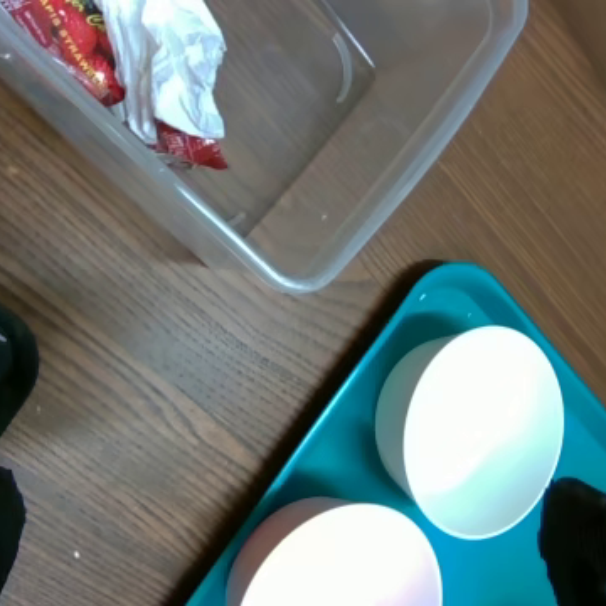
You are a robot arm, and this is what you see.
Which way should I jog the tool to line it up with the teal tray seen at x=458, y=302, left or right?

Right.

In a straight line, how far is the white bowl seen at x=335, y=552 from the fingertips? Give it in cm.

20.6 centimeters.

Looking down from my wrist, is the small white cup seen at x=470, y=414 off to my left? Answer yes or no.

No.

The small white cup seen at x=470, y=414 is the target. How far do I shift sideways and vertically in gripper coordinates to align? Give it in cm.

11.8 centimeters right, 14.1 centimeters down.

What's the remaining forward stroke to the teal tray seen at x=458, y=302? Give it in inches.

9.7 inches.

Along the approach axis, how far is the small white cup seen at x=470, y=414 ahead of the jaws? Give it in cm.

20.7 centimeters.

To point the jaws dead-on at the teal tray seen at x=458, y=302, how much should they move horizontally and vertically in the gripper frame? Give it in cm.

11.3 centimeters right, 8.1 centimeters down.

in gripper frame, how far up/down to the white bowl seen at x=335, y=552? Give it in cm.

16.3 centimeters down.

